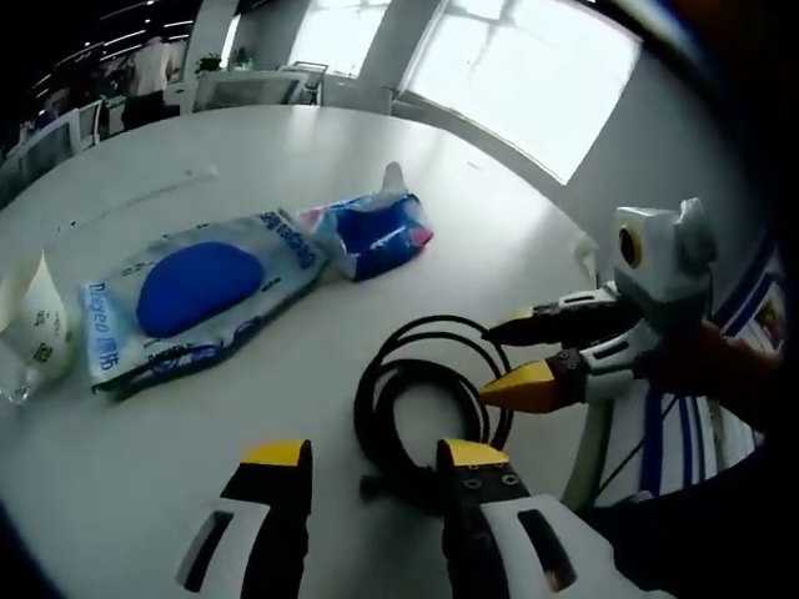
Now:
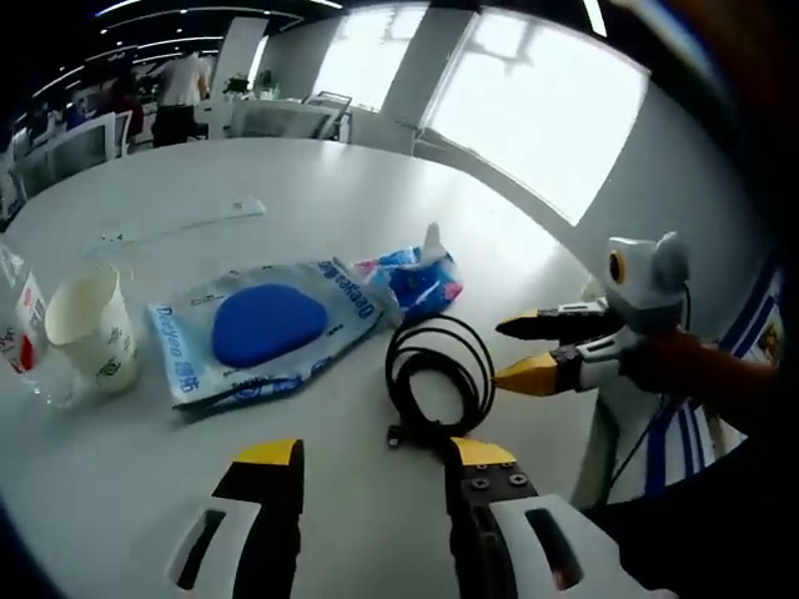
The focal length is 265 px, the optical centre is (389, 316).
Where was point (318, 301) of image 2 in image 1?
[255, 255]
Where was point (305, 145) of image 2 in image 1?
[272, 110]
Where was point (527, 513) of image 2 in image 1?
on the gripper
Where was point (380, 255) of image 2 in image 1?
[334, 203]
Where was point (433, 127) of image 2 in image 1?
[413, 89]
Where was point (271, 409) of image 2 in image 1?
[191, 384]
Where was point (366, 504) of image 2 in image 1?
hidden
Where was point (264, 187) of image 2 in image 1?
[219, 151]
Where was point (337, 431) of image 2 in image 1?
[263, 409]
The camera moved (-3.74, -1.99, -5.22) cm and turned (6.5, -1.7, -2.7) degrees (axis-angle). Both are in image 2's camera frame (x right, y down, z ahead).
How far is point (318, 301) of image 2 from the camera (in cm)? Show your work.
Same point in image 1: (255, 255)
Lens distortion: too large to triangulate
Depth by eye: about 26.7 cm
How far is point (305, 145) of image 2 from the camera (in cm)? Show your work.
Same point in image 1: (272, 110)
Lens distortion: too large to triangulate
Depth by eye: about 65.2 cm
